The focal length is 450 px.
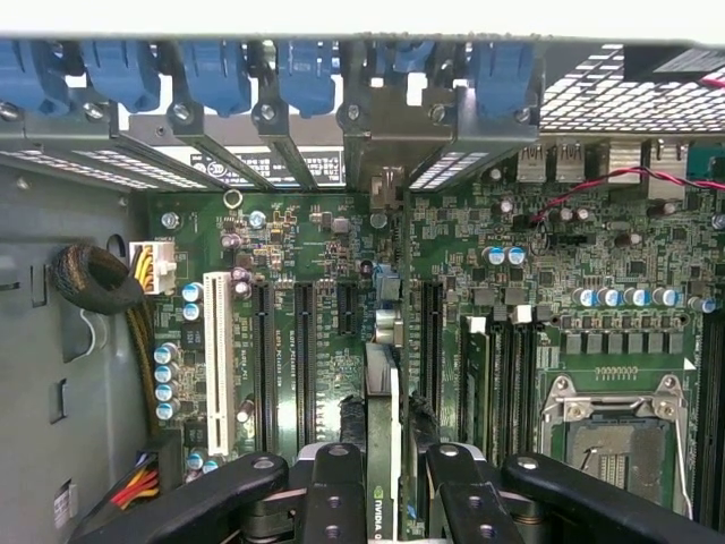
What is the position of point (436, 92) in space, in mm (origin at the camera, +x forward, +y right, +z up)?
(106, 18, 44)

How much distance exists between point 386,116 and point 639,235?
6.73 inches

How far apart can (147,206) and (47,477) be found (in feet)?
0.391

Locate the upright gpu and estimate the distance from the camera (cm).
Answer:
(384, 421), 13.9 cm

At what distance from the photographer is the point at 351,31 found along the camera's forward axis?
6.5cm

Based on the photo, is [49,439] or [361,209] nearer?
[49,439]

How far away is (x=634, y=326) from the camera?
0.223 metres

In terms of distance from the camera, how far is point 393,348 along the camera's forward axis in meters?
0.159

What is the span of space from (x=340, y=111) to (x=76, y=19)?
0.056 meters

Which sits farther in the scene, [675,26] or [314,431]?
[314,431]

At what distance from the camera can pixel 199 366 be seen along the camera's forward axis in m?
0.218

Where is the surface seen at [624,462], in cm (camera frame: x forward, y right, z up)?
(22.7, 13.5, -9.5)

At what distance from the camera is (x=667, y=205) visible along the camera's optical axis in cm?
20.8

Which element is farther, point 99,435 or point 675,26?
point 99,435

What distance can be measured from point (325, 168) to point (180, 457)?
0.154m

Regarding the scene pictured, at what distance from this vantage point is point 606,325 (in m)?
0.222

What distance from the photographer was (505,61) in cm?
9.2

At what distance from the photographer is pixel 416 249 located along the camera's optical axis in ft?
0.716
